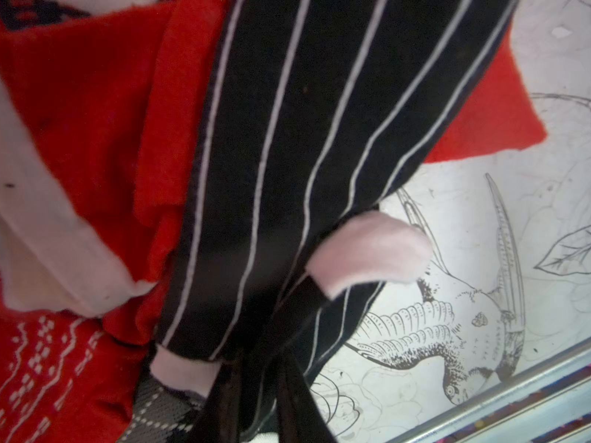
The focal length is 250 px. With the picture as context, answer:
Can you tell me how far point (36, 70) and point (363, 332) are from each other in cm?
17.4

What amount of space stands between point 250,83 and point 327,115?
0.021 m

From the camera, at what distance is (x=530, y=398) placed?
0.173m

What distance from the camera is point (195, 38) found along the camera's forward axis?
0.066 meters

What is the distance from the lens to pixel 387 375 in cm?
16.3

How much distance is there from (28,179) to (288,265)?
2.86 inches

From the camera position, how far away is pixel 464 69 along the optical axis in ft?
0.232

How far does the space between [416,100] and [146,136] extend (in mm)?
74

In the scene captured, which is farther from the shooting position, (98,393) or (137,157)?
(98,393)

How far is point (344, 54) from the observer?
0.205ft

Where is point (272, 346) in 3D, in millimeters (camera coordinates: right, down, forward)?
(-7, 35, 75)

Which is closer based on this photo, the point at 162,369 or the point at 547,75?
the point at 162,369

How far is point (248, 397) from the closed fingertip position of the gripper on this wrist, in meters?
0.017

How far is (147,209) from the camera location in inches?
2.60

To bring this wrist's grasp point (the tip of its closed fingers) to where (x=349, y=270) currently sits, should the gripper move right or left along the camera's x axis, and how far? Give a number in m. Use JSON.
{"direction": "right", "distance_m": 0.028}

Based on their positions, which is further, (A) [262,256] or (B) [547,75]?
(B) [547,75]

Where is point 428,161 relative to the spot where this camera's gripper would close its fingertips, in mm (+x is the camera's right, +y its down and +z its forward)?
(60, -69, 0)

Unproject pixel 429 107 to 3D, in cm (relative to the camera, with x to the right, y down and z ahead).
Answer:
(3.6, -2.9, 7.3)

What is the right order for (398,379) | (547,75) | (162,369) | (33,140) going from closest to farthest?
(33,140)
(162,369)
(547,75)
(398,379)

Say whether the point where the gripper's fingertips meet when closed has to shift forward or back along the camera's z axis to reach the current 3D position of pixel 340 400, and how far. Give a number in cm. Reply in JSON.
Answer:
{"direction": "forward", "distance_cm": 7.0}

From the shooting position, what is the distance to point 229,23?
0.062 m

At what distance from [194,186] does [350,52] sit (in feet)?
0.165

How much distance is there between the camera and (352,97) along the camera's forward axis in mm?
66

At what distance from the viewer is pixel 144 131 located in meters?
0.064

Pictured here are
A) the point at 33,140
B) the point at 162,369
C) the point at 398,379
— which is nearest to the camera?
the point at 33,140

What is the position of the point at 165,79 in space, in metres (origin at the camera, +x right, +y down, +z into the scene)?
(-0.037, -0.038, 0.065)
